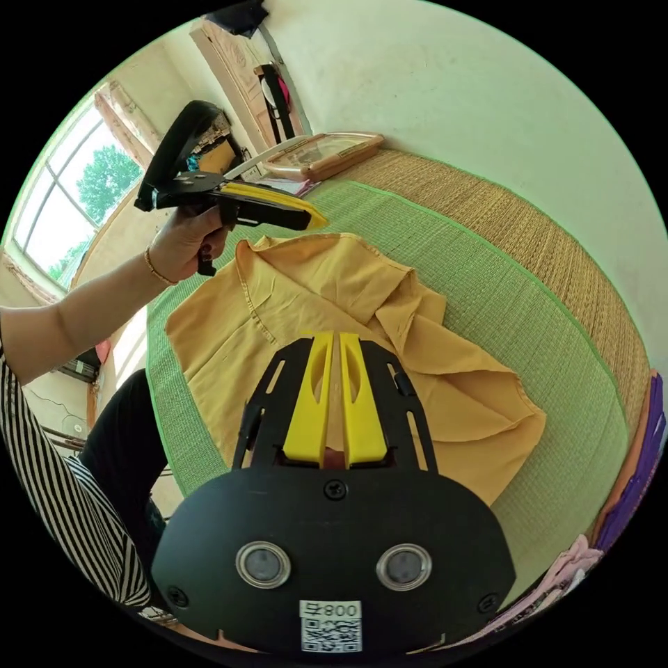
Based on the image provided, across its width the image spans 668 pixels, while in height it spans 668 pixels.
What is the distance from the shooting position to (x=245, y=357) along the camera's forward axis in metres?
0.394

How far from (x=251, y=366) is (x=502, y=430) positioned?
19.20 inches

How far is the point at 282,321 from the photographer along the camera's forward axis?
1.295 ft

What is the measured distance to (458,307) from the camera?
0.344 m

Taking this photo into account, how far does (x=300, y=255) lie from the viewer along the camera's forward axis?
45.5 centimetres

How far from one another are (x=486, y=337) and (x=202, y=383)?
62.4 cm

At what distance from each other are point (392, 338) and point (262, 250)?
42.0cm

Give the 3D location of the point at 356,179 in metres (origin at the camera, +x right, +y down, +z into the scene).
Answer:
(0.074, -0.612, 0.595)

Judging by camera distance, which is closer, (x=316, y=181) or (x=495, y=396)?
(x=495, y=396)

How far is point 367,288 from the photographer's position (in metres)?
0.358

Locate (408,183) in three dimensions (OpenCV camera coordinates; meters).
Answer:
(0.248, -0.543, 0.520)

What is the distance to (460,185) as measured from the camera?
0.467 metres

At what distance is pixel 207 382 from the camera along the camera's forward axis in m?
0.395

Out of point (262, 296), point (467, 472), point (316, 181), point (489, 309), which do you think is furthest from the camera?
point (316, 181)

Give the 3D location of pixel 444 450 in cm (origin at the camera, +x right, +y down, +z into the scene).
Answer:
(17.2, 17.5, 25.4)

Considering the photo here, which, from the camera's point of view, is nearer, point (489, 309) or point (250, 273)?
point (489, 309)

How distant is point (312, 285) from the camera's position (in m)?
0.394

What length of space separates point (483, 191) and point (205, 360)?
100.4 cm

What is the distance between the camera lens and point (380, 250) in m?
0.438

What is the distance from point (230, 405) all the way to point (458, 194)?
87.1 centimetres

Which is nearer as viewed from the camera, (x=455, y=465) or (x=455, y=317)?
(x=455, y=465)

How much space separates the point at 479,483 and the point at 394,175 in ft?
3.023

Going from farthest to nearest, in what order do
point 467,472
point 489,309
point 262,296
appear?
point 262,296 → point 489,309 → point 467,472
